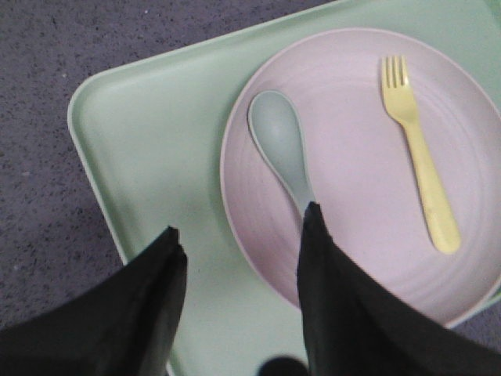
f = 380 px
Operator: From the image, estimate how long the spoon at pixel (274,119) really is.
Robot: 0.072 metres
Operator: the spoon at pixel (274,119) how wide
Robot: 0.030 metres
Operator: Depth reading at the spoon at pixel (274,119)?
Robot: 0.266 metres
